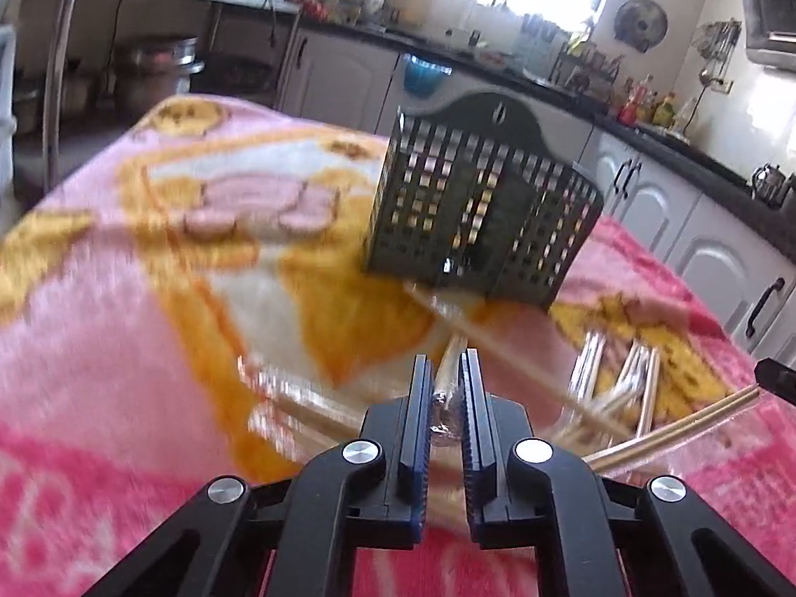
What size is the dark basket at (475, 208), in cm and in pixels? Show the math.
Actual size ≈ 17.4 cm
Edges: (466, 289), (515, 99)
Size in pixels = sqrt((515 - 466)^2 + (289 - 99)^2) = 196 px
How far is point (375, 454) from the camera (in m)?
0.074
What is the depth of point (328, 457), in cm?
7.3
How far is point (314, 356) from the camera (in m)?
0.247
